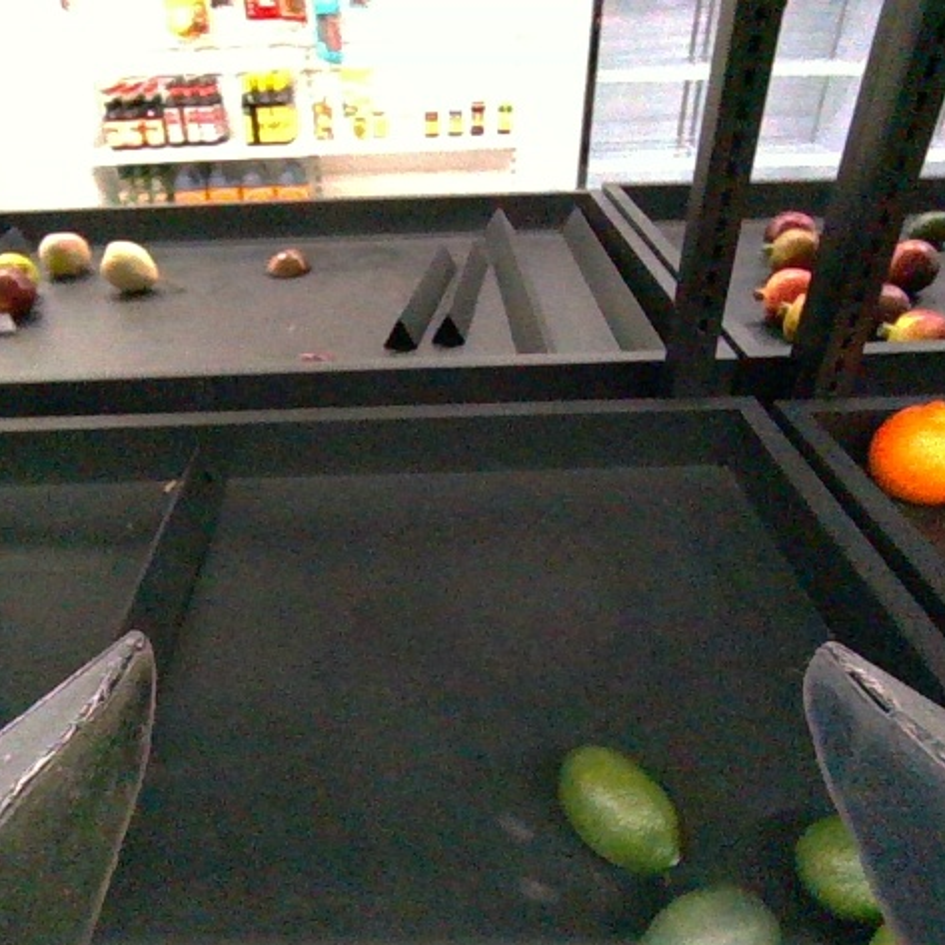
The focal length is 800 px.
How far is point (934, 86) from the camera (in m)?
0.682
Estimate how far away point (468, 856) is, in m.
0.498
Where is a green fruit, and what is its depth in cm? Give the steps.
Position in the image: (620, 810)
Edge pixels: (588, 843), (652, 780)
Span in pixels = √((652 − 588)² + (843 − 780)²) = 90 px
Real span ≈ 5.5 cm
Depth = focal length × real span / span in pixels = 800 × 5.5 / 90 = 48.9 cm
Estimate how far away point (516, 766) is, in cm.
55.2
